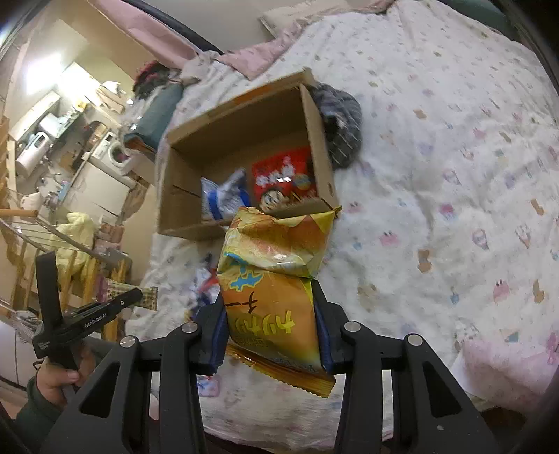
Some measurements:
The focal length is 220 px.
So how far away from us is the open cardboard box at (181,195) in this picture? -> 0.395 meters.
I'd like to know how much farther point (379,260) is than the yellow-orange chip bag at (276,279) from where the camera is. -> 0.128 meters.
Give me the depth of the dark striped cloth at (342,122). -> 0.282 meters.
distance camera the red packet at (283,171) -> 0.315 meters.
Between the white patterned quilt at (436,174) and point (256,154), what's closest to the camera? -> The white patterned quilt at (436,174).
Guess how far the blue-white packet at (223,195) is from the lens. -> 0.337 meters.
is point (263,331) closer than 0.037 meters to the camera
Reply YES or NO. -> NO.
